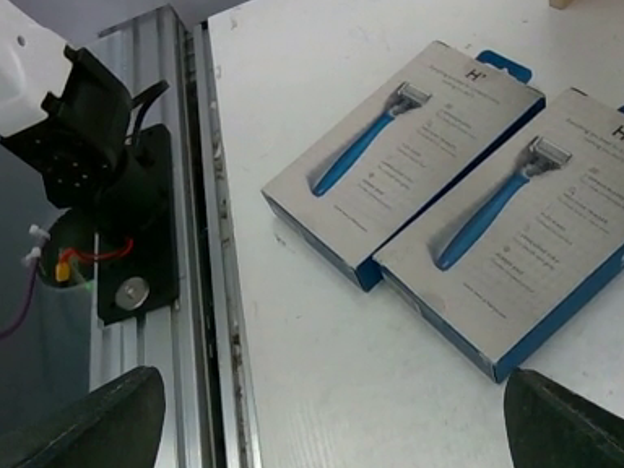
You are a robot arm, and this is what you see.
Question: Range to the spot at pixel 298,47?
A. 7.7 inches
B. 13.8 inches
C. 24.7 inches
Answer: C

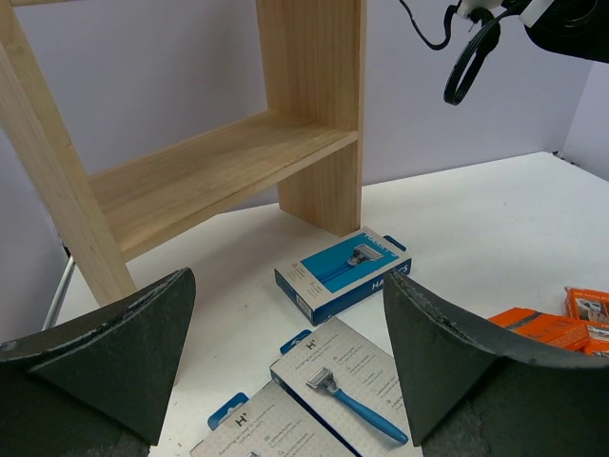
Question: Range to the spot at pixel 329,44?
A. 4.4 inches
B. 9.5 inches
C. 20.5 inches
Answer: C

